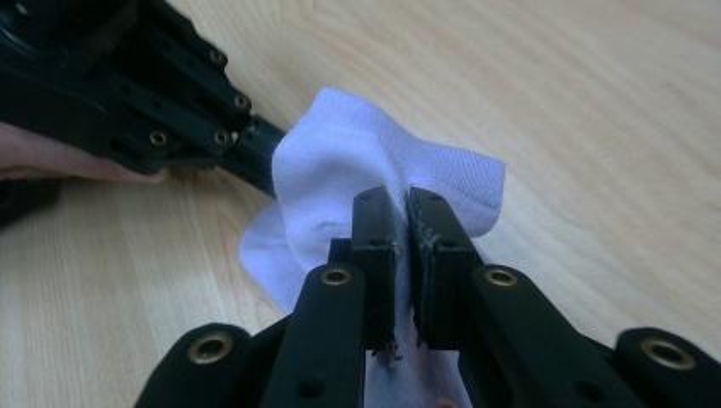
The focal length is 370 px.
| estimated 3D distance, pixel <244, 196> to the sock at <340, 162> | 10.7 cm |
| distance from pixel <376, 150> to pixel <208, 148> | 7.4 cm |
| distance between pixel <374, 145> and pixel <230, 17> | 23.5 cm |
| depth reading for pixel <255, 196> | 18.5 cm |
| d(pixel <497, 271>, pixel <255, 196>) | 13.9 cm |
